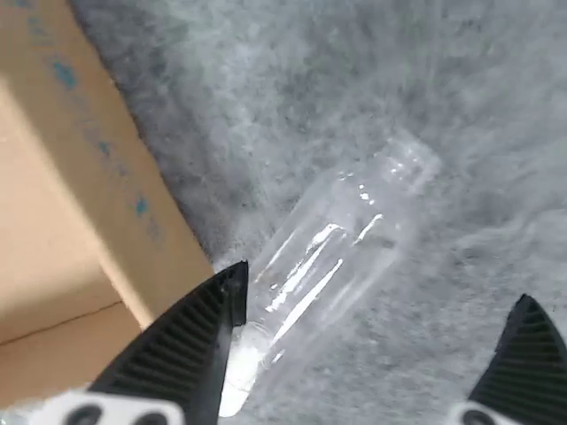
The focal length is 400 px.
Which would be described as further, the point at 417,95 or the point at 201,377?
the point at 417,95

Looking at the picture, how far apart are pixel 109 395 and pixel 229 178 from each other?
0.309 feet

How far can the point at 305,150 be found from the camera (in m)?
0.152

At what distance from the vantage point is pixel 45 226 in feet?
0.568

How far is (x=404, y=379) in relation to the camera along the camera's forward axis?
20.2 centimetres

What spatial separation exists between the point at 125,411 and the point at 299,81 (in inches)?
4.43

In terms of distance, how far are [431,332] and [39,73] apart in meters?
0.182

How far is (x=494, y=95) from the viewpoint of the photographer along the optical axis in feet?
0.461

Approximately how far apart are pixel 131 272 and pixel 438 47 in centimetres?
12.3

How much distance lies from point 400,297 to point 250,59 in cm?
11.8

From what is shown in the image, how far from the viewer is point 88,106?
0.126 meters

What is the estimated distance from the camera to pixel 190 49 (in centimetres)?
14.0

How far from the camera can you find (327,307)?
183 millimetres

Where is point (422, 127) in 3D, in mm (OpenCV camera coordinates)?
(48, -31, 146)

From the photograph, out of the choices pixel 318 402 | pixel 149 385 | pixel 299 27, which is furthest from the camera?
pixel 318 402

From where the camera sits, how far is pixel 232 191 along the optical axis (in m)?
0.160

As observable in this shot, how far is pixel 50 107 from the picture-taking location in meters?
0.109

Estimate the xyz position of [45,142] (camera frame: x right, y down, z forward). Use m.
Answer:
(-0.064, -0.018, 0.104)

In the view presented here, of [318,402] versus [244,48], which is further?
[318,402]

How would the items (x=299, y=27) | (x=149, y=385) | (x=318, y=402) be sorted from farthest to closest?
(x=318, y=402)
(x=299, y=27)
(x=149, y=385)

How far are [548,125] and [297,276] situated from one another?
0.113 m

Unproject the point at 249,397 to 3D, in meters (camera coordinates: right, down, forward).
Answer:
(-0.022, 0.097, 0.211)

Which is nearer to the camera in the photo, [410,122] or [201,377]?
[201,377]
